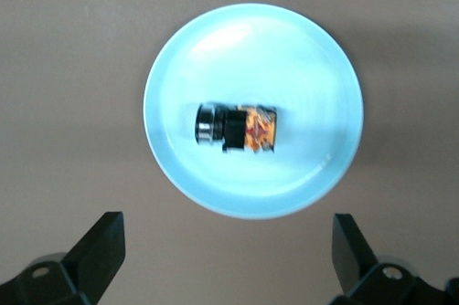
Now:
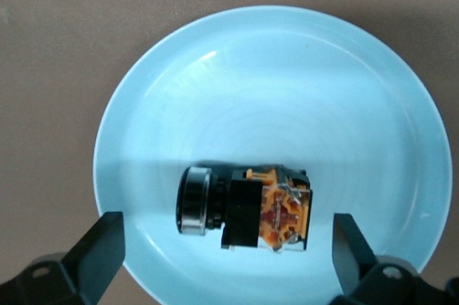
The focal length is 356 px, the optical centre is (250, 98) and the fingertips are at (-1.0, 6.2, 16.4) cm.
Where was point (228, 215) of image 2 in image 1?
[226, 131]
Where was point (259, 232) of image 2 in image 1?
[245, 141]
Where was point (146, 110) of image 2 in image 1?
[175, 70]
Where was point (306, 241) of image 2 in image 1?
[273, 146]
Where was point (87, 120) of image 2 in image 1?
[138, 75]
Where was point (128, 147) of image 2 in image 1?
[164, 94]
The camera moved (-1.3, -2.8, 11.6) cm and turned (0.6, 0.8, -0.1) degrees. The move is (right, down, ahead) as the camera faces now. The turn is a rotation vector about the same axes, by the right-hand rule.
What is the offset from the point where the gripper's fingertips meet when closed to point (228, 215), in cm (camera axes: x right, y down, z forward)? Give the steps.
Same point in image 1: (226, 131)
Lens distortion: small
With the camera's turn undone = (226, 131) rotated by (-0.6, -0.8, 0.1) degrees = (221, 135)
Shift in y = 135 - 215 = -80 px
Pixels from centre = 135 - 98 = 37 px
Depth = (focal length × move down - pixels from centre × move ahead) / shift = (356 × (-2.8) - 37 × 11.6) / (-80) = (-996.8 - 429.2) / (-80) = -1426 / (-80) = 17.8 cm
Right of the camera = (x - centre x) × depth / focal length = (228 - 250) × 17.8 / 356 = -1.1 cm
Down from the camera = (y - centre y) × depth / focal length = (215 - 98) × 17.8 / 356 = 5.8 cm
From the fingertips = (right, down, depth) - fingertips = (-1.1, 5.8, 17.8) - (-1.0, 6.2, 16.4) = (-0.1, -0.4, 1.4) cm
Between the fingers? maybe
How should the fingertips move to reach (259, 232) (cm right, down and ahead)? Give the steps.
Same point in image 1: (245, 141)
Lens distortion: small
With the camera's turn undone = (245, 141) rotated by (-0.6, -0.8, 0.1) degrees = (240, 145)
Shift in y = 145 - 232 = -87 px
Pixels from centre = 145 - 98 = 47 px
Depth = (focal length × move down - pixels from centre × move ahead) / shift = (356 × (-2.8) - 47 × 11.6) / (-87) = (-996.8 - 545.2) / (-87) = -1542 / (-87) = 17.7 cm
Right of the camera = (x - centre x) × depth / focal length = (259 - 250) × 17.7 / 356 = 0.4 cm
Down from the camera = (y - centre y) × depth / focal length = (232 - 98) × 17.7 / 356 = 6.7 cm
From the fingertips = (right, down, depth) - fingertips = (0.4, 6.7, 17.7) - (-1.0, 6.2, 16.4) = (1.4, 0.5, 1.3) cm
Between the fingers? maybe
